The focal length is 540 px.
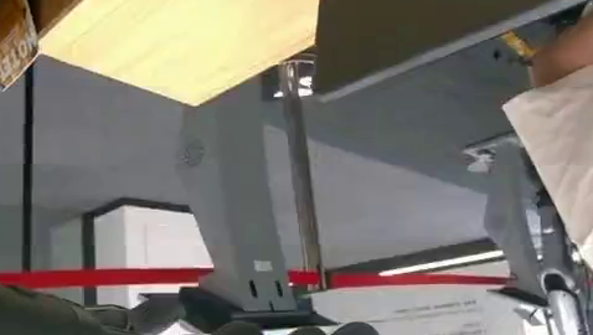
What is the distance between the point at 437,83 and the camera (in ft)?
8.494

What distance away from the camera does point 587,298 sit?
187.4cm

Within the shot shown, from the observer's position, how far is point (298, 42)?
60.5 cm

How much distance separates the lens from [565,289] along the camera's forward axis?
184.7 centimetres

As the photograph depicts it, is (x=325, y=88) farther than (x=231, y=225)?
No

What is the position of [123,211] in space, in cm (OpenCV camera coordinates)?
(-120.6, 30.5, 362.6)

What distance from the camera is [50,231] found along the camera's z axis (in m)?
3.940

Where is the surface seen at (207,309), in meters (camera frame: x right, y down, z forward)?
(-0.231, 0.367, 1.351)

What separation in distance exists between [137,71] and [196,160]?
960mm

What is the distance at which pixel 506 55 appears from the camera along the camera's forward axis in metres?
2.402

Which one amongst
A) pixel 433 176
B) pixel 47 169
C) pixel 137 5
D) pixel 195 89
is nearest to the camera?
pixel 137 5

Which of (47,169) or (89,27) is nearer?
(89,27)

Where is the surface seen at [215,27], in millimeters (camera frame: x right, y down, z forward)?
(-85, -142, 555)

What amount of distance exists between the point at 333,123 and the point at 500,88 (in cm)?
82.4

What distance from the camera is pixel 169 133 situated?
2.672 metres

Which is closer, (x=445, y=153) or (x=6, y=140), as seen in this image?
(x=6, y=140)

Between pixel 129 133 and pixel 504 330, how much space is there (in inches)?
231.15

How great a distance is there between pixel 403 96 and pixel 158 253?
2.041m

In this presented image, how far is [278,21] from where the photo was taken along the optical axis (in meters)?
0.563

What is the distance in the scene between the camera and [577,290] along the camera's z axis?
184.7 cm

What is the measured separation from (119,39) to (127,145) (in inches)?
91.48

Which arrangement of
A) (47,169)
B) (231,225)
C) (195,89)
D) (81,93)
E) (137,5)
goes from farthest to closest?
(47,169) → (81,93) → (231,225) → (195,89) → (137,5)

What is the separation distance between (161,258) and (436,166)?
203.3cm
